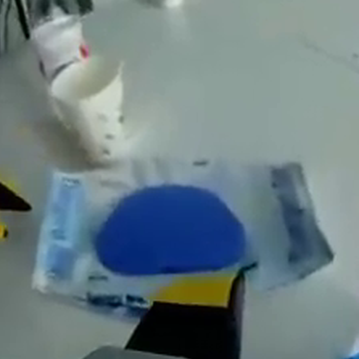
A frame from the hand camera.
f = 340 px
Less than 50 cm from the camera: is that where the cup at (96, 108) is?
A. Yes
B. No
A
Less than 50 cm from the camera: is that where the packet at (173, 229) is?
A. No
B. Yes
B
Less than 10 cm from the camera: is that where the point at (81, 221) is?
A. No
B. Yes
A
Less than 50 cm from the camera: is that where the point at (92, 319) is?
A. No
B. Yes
B
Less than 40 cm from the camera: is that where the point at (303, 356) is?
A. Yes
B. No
A
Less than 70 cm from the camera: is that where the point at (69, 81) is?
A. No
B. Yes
B
